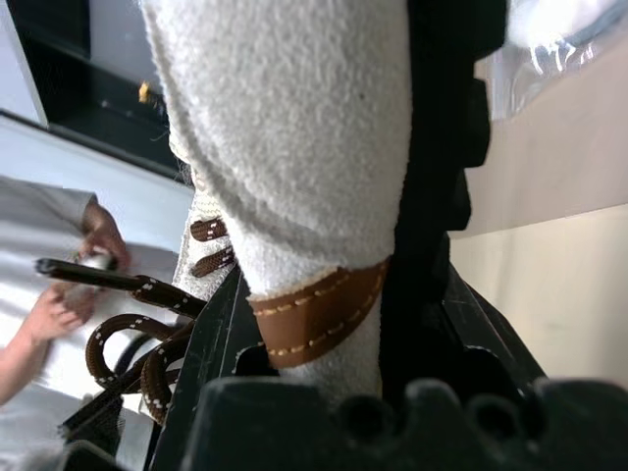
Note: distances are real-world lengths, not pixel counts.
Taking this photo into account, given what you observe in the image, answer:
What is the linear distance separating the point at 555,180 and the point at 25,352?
2.908 feet

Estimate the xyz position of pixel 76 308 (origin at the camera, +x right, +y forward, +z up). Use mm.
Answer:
(-440, 720, -138)

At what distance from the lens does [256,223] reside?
5.7 centimetres

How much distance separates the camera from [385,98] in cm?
5.5

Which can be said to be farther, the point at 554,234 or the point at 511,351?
the point at 554,234

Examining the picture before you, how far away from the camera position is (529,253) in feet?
0.90

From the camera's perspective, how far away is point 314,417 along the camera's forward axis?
2.06 inches

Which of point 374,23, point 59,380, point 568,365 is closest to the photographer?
point 374,23

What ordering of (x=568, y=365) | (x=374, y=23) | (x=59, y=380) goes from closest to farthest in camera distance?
(x=374, y=23) < (x=568, y=365) < (x=59, y=380)

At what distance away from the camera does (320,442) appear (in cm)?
4.9

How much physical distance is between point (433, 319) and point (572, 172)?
26.3 centimetres

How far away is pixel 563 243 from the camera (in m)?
0.25

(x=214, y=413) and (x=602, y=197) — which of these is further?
(x=602, y=197)

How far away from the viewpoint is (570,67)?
11.42 inches

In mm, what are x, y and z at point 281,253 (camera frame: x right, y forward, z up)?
(-4, 57, -3)

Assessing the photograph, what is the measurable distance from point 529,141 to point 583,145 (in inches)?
1.94

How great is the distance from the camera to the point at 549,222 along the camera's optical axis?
0.27 meters

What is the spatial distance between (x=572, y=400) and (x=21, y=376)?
93.3 centimetres

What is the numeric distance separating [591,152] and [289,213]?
284 mm

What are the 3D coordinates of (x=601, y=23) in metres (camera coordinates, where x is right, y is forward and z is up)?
(0.199, 0.262, 0.145)

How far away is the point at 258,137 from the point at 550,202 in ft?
0.93

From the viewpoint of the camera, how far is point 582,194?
0.837 feet

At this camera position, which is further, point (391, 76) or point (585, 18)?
point (585, 18)
